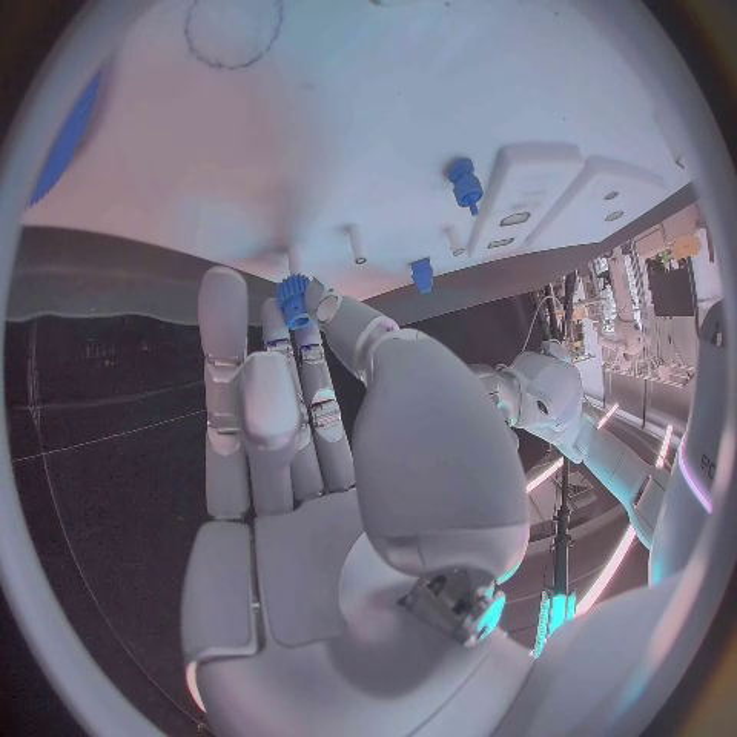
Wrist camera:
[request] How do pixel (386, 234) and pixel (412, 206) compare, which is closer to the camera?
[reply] Pixel (412, 206).
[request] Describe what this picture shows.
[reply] A fisheye view from a robot's wrist shows a grey robotic hand reaching toward a pale surface with small pegs and blue plastic parts, with another robot arm in the background.
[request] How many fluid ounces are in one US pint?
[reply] There are 16 US fluid ounces in one US pint.
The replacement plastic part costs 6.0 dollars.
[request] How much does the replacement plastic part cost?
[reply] It costs 6.0 dollars.
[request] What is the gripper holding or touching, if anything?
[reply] It appears to be holding a small blue ridged plastic part at its fingertips.
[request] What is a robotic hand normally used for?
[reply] It is used for grasping and handling objects.
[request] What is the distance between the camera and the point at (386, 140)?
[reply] About 0.064 metres.
